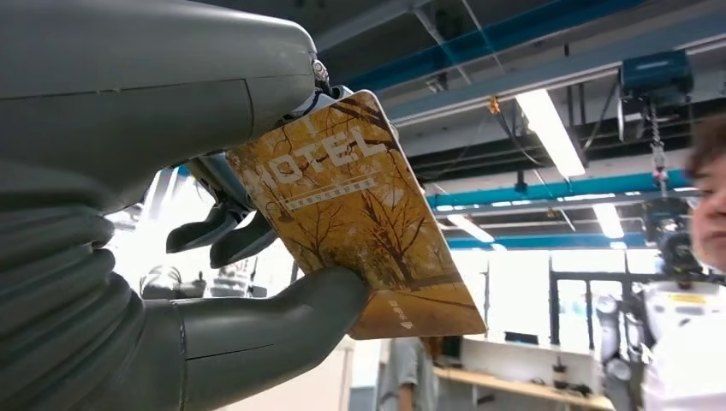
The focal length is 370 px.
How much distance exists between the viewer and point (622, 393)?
160.7 cm

